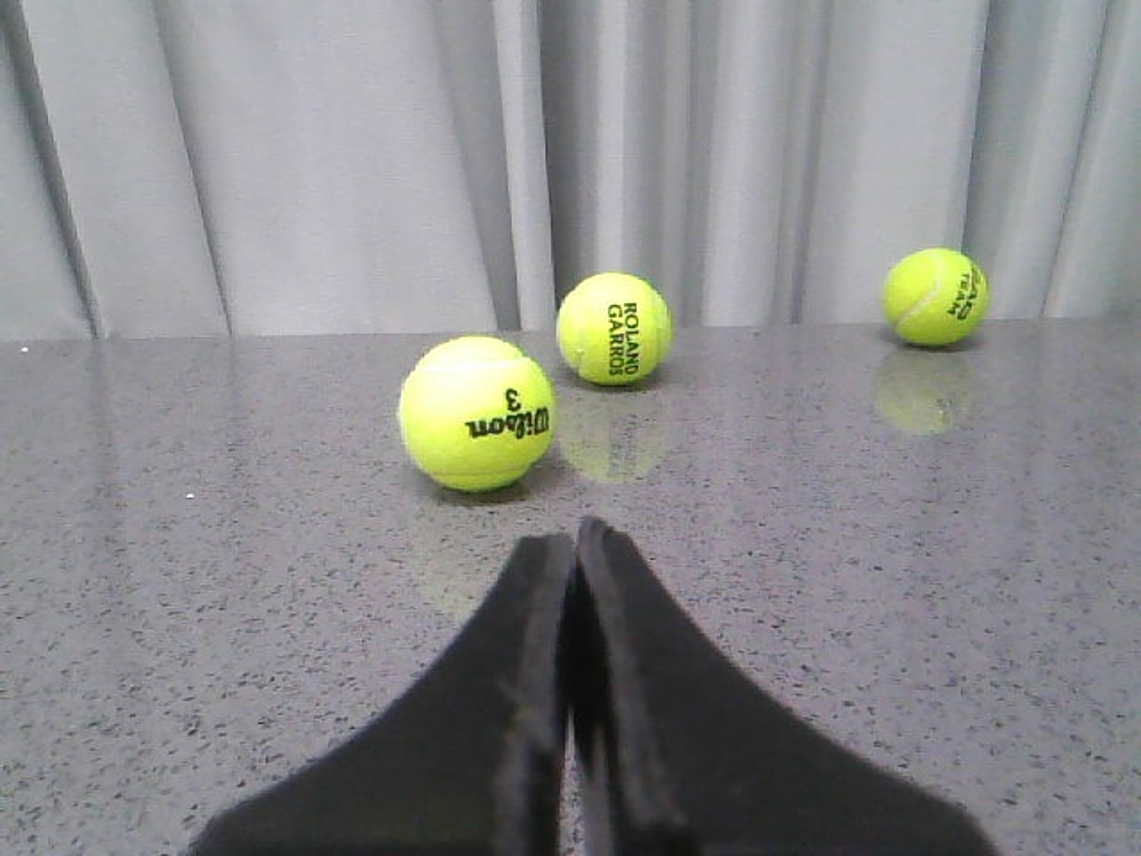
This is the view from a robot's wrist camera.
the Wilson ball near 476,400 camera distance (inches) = 14
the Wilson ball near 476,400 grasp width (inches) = 3
